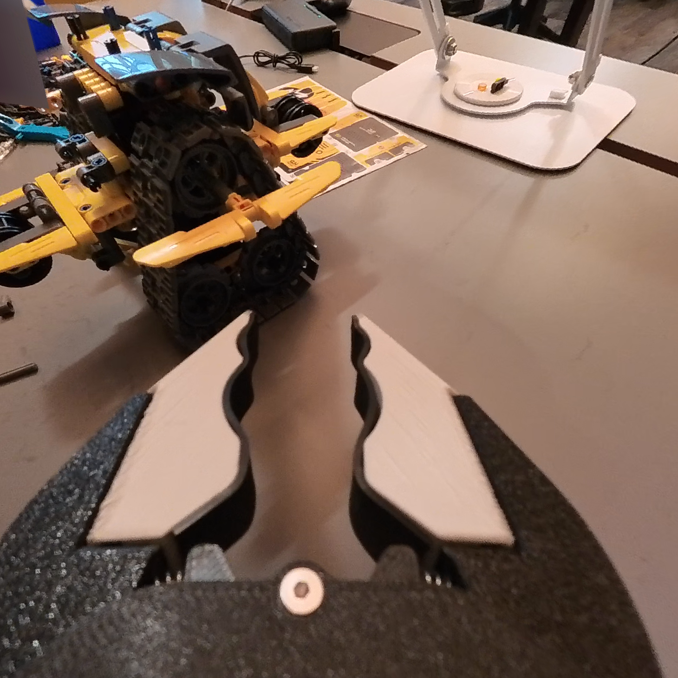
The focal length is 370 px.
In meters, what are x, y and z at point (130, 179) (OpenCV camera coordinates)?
(-0.106, -0.080, 0.183)

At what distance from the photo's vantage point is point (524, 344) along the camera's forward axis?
0.718 feet

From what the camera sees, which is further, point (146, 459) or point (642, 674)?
point (146, 459)

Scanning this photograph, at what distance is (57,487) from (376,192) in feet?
0.950

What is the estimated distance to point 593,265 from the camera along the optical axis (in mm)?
254

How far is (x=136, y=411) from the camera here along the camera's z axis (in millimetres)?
84

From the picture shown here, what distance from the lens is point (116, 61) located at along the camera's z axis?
0.132 meters

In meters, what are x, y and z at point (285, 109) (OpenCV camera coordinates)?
(-0.035, -0.142, 0.237)

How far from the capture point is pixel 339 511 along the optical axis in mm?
164

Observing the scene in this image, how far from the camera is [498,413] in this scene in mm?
194

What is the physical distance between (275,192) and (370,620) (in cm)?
14.5

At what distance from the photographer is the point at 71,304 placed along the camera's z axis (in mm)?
235

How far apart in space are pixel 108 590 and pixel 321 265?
0.733ft

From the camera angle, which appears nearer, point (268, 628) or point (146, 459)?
point (268, 628)

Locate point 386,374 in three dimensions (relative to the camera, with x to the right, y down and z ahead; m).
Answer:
(0.012, 0.010, 0.102)

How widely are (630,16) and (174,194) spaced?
364.5 centimetres

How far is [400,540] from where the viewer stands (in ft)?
0.227

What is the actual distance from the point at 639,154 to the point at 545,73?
0.479 ft

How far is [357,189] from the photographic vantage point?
0.307 meters

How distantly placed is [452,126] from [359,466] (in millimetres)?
367
